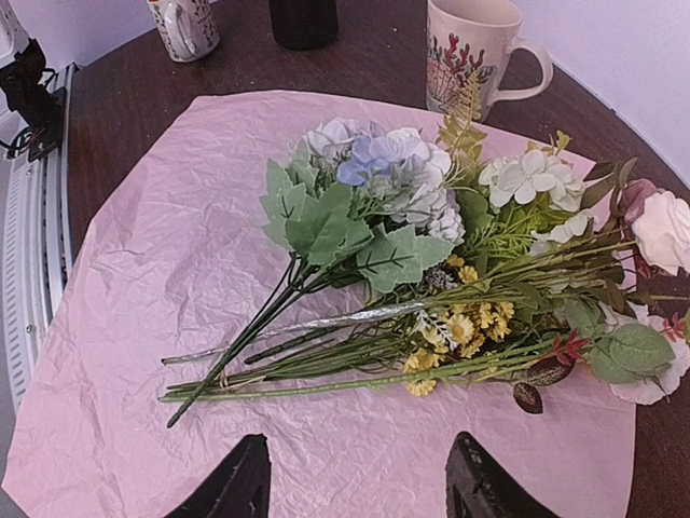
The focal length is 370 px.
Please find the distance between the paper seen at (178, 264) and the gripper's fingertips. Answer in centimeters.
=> I estimate 27.3 cm.
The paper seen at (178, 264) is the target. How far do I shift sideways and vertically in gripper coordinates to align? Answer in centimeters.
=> Shift 15.9 cm left and 4.4 cm down.
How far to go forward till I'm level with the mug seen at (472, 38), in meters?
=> The mug seen at (472, 38): 0.263 m.
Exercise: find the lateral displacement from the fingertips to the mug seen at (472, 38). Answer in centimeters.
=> My estimate is 10.5 cm right.
